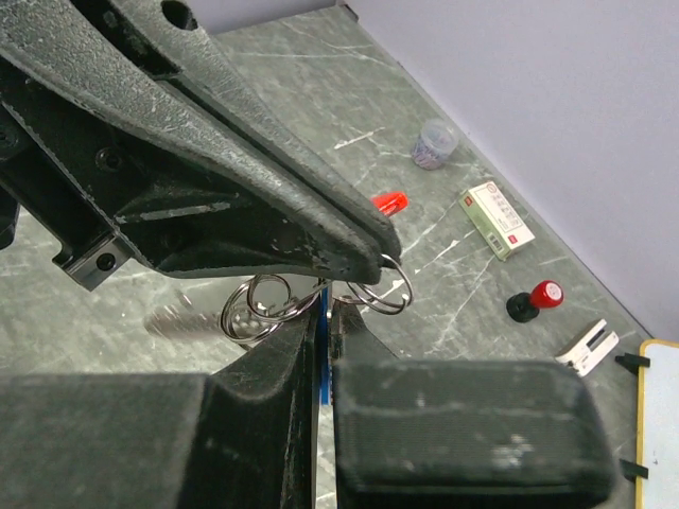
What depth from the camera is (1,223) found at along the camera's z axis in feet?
0.638

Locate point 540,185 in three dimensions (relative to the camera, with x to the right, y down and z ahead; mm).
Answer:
(319, -110, 686)

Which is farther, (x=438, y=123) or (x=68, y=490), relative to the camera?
(x=438, y=123)

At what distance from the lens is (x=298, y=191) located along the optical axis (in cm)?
9.7

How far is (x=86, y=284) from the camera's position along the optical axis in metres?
0.131

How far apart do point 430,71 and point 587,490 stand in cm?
79.6

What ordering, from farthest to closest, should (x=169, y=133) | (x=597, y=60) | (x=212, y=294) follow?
(x=597, y=60) > (x=212, y=294) > (x=169, y=133)

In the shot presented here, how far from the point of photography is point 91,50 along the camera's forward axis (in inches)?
3.63

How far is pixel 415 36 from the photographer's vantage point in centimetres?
72.9

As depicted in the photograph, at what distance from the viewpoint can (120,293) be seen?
0.462m

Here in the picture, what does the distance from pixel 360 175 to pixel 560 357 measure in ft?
1.244

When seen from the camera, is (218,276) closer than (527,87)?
Yes

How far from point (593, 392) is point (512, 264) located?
0.206 metres

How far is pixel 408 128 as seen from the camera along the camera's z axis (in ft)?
2.294

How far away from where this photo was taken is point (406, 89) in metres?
0.742

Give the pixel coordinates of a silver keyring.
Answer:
(384, 294)

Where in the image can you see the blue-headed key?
(323,365)

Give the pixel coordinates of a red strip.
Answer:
(389, 200)

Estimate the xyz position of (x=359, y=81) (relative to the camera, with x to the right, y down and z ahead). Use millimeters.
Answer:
(20, -295, 719)

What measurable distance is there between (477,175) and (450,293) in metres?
0.230
